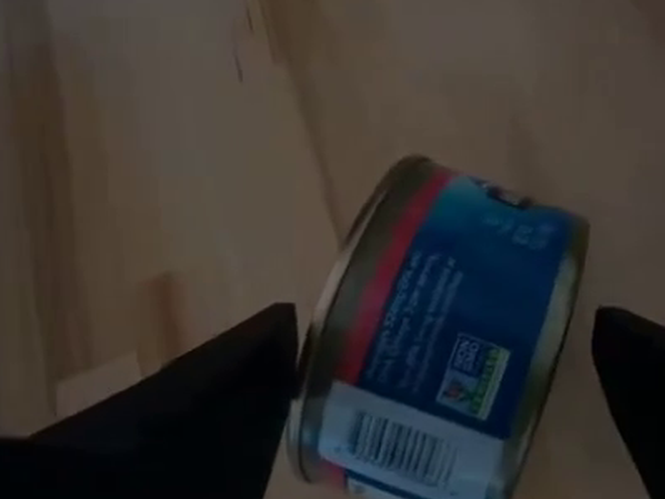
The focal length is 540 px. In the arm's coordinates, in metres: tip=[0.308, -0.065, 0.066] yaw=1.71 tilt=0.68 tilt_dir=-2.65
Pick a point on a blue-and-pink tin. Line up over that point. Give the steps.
Blue-and-pink tin: at (436, 351)
Spot straight below the gripper: (455, 334)
Offset right in the picture ≈ -0.002 m
Offset up in the picture ≈ -0.004 m
Picture right, in the arm's axes = (cos(yaw), sin(yaw)) = (cos(1.71), sin(1.71)) = (-0.139, 0.990)
Picture up, in the arm's axes = (-sin(yaw), cos(yaw)) = (-0.990, -0.139)
Move = offset right × picture right + offset up × picture up = -0.002 × (-0.139, 0.990) + (-0.004) × (-0.990, -0.139) = (0.004, -0.001) m
Goal = tip + move = (0.308, -0.065) + (0.004, -0.001) = (0.312, -0.066) m
Length of the move = √(0.004² + (-0.001)²) = 0.004 m
Lined up before the move (within 0.02 m)? 0.004 < 0.02, so yes
